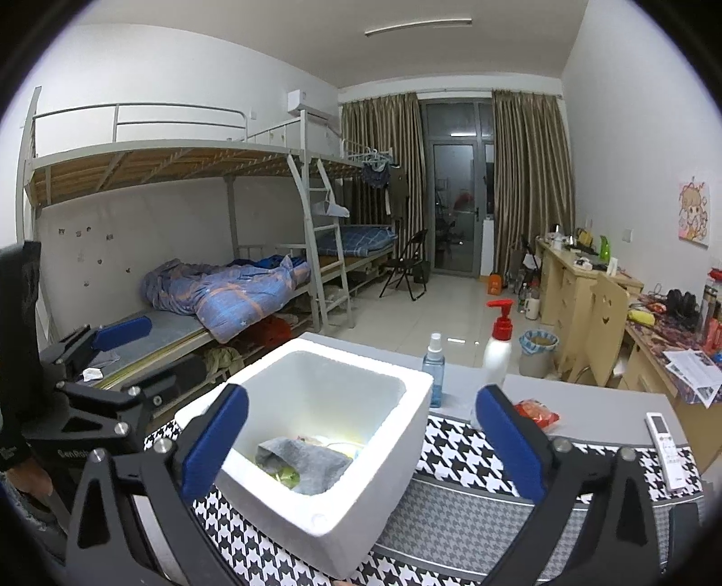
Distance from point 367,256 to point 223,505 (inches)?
roughly 121.3 in
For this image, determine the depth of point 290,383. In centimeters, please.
30.7 cm or so.
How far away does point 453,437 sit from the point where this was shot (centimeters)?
Looks like 36.6 cm.
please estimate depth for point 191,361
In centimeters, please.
Looks like 13.0 cm.
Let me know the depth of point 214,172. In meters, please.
That's 1.954 m.
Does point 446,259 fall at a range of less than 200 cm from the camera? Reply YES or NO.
NO.
